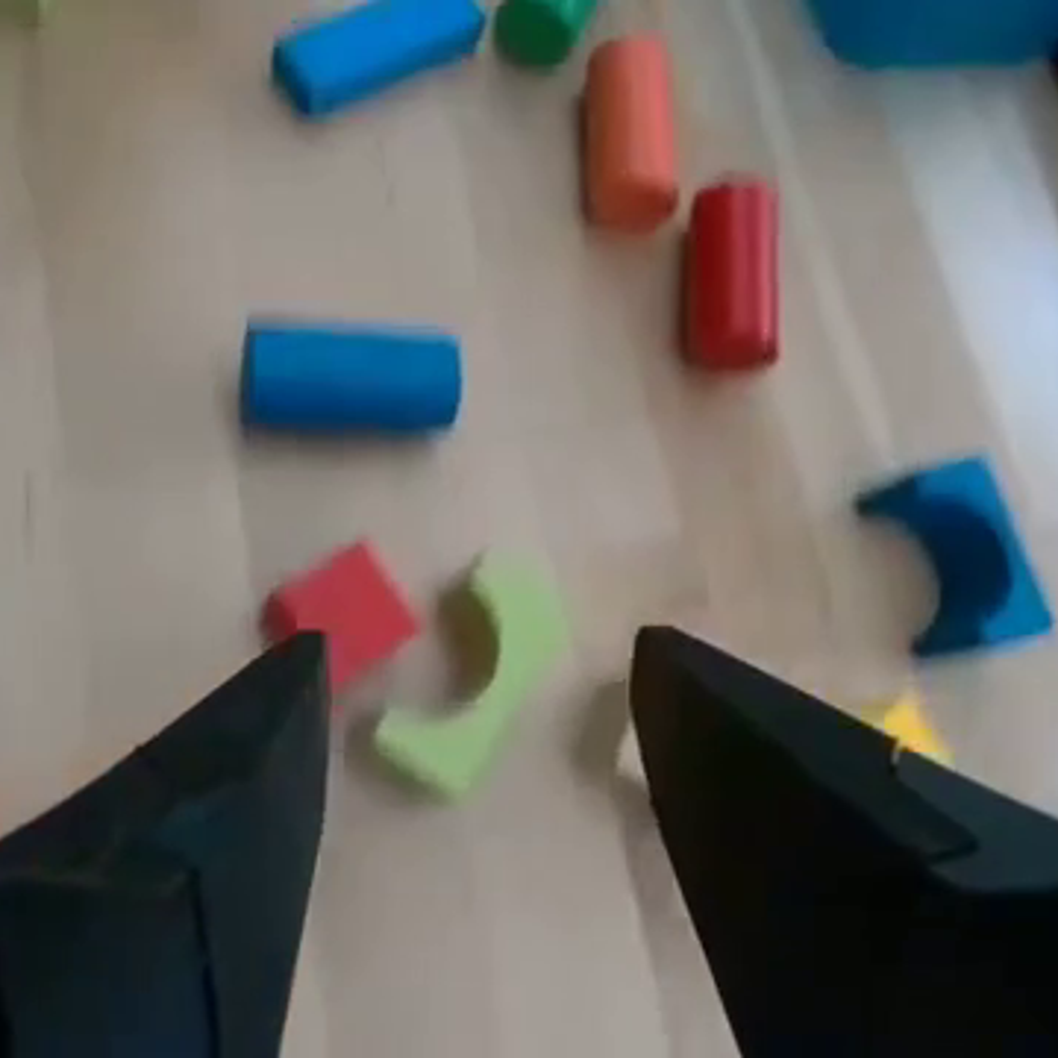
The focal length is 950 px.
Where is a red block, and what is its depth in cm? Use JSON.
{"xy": [342, 601], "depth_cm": 25.0}
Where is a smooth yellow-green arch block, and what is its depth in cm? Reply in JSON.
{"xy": [439, 747], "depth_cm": 24.5}
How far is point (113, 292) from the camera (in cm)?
29.3
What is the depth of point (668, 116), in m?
0.329
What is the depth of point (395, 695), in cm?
27.7
